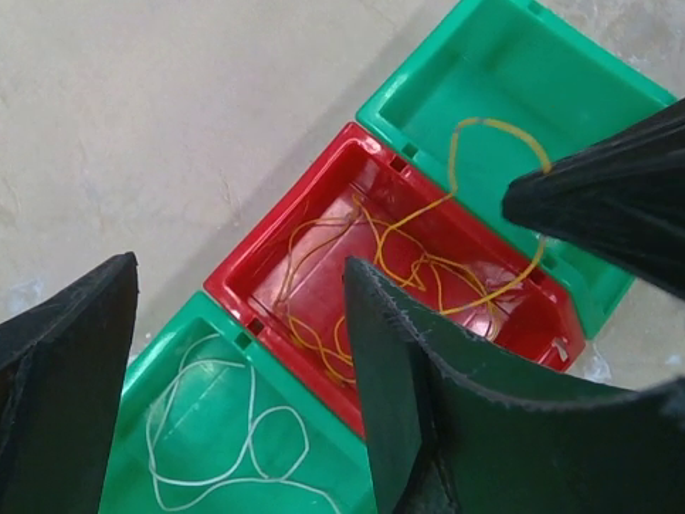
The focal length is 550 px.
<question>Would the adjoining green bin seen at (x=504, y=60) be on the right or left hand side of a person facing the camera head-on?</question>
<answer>Left.</answer>
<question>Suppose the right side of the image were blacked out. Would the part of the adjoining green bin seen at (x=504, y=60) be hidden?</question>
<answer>Yes.</answer>
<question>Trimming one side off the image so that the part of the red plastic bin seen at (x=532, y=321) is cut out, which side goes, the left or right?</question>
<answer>Right.</answer>
